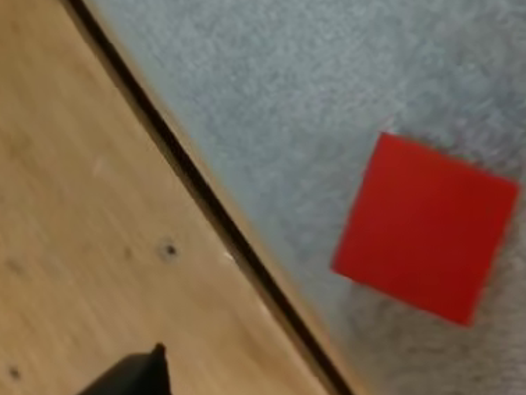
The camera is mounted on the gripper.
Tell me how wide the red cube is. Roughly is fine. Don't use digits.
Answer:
Four centimetres
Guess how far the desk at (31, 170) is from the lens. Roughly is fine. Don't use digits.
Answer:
Twenty-eight centimetres
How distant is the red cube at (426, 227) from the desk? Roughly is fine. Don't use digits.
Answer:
Fourteen centimetres
